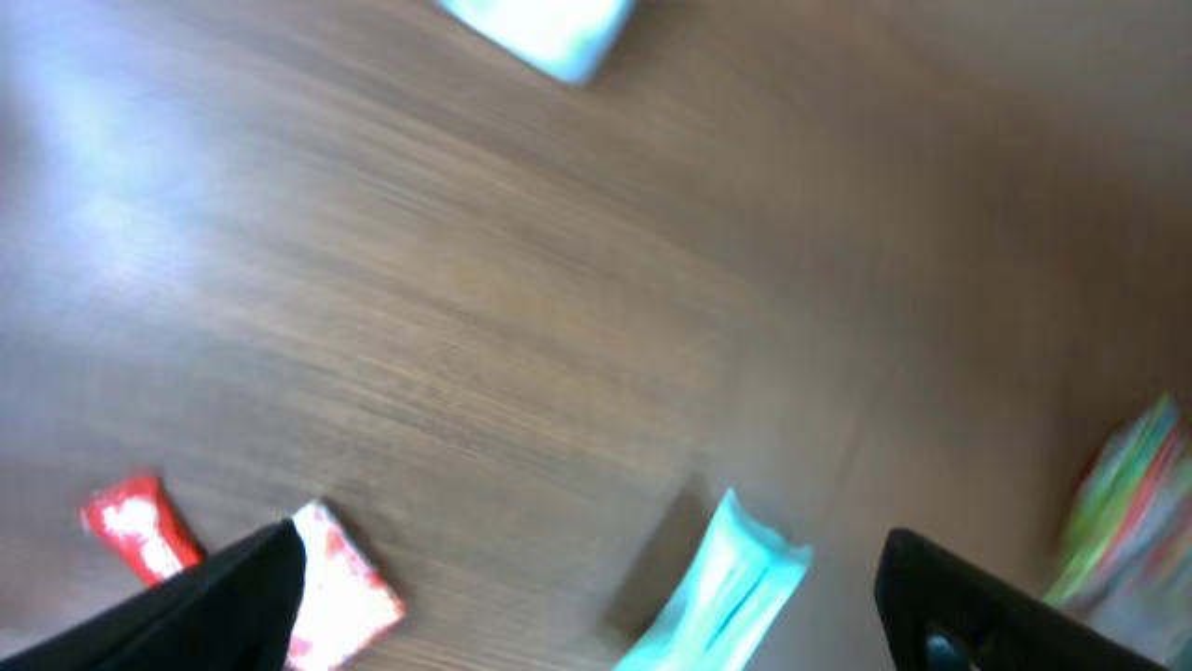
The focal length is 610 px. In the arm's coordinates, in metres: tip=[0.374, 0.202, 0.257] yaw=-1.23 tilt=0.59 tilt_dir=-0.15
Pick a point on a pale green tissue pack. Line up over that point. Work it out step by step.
Pale green tissue pack: pixel (747, 571)
Spot straight below the gripper: (452, 429)
Offset right in the image ≈ 0.176 m
Offset up in the image ≈ -0.087 m
Image right, in the arm's axes = (cos(yaw), sin(yaw)) = (cos(-1.23), sin(-1.23)) = (0.334, -0.942)
Image up, in the arm's axes = (-sin(yaw), cos(yaw)) = (0.942, 0.334)
Move = offset right × image right + offset up × image up = 0.176 × (0.334, -0.942) + (-0.087) × (0.942, 0.334) = (-0.023, -0.195) m
Goal = tip + move = (0.374, 0.202) + (-0.023, -0.195) = (0.351, 0.007) m
Distance to move = √((-0.023)² + (-0.195)²) = 0.196 m
Lined up to begin with (within 0.02 m)? 0.196 ≥ 0.02, so no
